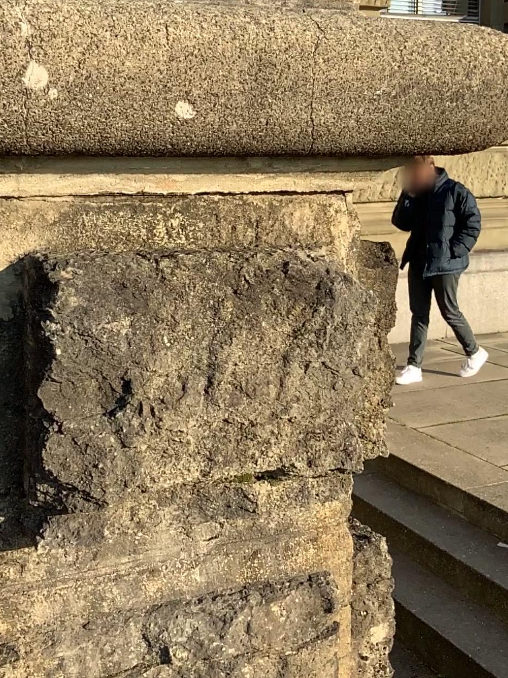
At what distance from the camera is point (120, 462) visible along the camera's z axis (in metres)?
0.89

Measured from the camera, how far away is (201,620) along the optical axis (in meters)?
1.06

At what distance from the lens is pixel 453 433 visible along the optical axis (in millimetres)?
5083

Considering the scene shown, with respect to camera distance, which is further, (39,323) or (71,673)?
(71,673)

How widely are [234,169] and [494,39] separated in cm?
32

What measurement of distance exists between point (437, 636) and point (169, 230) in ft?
10.8

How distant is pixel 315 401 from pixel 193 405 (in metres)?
0.15

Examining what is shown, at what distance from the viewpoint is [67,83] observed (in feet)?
2.47

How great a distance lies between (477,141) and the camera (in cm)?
95

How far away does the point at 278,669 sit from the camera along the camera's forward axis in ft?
3.59

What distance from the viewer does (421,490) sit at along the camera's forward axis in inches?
185

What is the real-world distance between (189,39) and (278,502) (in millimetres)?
540

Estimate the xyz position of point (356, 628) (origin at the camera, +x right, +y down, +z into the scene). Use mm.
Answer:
(142, 406, 1265)

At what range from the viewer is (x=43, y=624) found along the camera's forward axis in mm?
979

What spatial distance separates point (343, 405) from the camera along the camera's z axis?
1013 mm

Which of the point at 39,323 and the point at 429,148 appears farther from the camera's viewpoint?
the point at 429,148

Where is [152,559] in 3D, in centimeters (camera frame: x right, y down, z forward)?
(-12, 26, 104)

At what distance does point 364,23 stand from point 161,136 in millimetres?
249

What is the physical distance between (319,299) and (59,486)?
1.13ft

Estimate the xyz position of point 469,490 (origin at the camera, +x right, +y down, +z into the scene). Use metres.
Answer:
(1.07, 0.75, 4.45)
